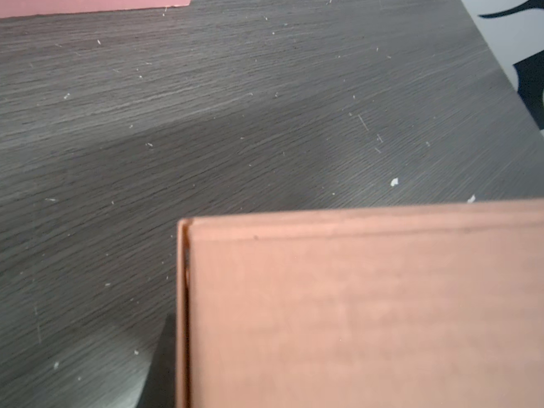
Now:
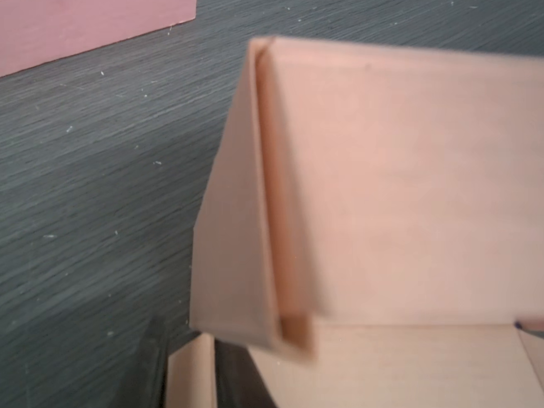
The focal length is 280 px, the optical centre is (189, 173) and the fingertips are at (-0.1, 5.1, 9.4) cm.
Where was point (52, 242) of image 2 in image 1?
[54, 205]
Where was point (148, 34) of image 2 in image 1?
[144, 10]
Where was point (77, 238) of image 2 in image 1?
[78, 204]
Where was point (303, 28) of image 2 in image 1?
[275, 42]
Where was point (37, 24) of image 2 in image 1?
out of view
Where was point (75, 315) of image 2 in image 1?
[78, 269]
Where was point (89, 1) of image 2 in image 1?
out of view
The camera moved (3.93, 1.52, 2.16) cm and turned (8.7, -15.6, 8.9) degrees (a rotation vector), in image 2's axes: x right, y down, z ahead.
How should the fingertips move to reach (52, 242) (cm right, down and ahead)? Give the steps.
Same point in image 1: (54, 205)
Lens distortion: small
Without the rotation = (54, 205) rotated by (-8.7, 15.6, -8.9) degrees = (145, 259)
Disparity in x = 145 - 52 = 93 px
Pixels from centre = 145 - 189 = -44 px
Depth = (focal length × move right - pixels from centre × move ahead) / disparity = (280 × 3.93 - (-44) × 2.16) / 93 = (1100.4 - (-95.04)) / 93 = 1195.44 / 93 = 12.9 cm
Right of the camera ≈ -6.3 cm
Down from the camera ≈ 3.0 cm
Offset = (right, down, depth) - fingertips = (-6.3, 3.0, 12.9) - (-0.1, 5.1, 9.4) = (-6.2, -2.1, 3.5) cm
Would the fingertips close on that exact spot? no
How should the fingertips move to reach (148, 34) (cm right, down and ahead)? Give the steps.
Same point in image 1: (144, 10)
Lens distortion: small
Without the rotation = (144, 10) rotated by (-8.7, 15.6, -8.9) degrees = (202, 67)
Disparity in x = 202 - 148 = 54 px
Pixels from centre = 202 - 189 = 13 px
Depth = (focal length × move right - pixels from centre × move ahead) / disparity = (280 × 3.93 - 13 × 2.16) / 54 = (1100.4 - 28.08) / 54 = 1072.32 / 54 = 19.9 cm
Right of the camera ≈ -2.9 cm
Down from the camera ≈ -9.2 cm
Offset = (right, down, depth) - fingertips = (-2.9, -9.2, 19.9) - (-0.1, 5.1, 9.4) = (-2.8, -14.3, 10.5) cm
Would the fingertips close on that exact spot? no
